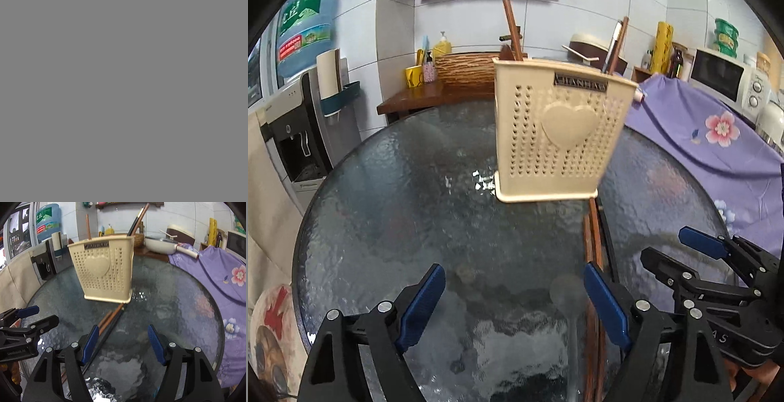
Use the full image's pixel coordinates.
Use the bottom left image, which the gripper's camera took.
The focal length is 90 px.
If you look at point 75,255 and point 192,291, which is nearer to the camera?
point 75,255

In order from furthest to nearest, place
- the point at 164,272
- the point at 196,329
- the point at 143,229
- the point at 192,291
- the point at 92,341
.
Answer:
the point at 143,229 → the point at 164,272 → the point at 192,291 → the point at 196,329 → the point at 92,341

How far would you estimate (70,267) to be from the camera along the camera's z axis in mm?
497

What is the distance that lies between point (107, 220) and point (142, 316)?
1.214 m

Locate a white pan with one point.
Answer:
[159,245]

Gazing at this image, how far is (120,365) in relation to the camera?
0.132 m

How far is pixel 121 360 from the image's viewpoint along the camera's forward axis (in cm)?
13.8

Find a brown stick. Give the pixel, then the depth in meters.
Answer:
[88, 226], 0.178 meters

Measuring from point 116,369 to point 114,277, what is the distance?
17.8 centimetres

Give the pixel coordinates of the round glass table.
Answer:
(177, 302)

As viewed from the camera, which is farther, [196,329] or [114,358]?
[196,329]

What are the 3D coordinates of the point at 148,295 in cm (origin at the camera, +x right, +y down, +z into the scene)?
(7.1, -1.5, 26.2)

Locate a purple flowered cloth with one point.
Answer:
(223, 271)

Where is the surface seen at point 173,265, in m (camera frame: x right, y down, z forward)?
(0.294, -0.208, 0.462)

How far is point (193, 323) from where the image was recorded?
0.591ft

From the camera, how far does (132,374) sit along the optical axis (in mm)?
118

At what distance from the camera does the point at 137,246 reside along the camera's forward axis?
717 mm

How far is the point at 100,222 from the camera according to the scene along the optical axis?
33.84 inches

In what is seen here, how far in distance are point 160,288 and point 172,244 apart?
1.618 feet

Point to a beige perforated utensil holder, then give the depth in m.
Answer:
(103,269), 0.185 m

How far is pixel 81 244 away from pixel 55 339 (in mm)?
213

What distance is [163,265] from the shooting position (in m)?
0.447
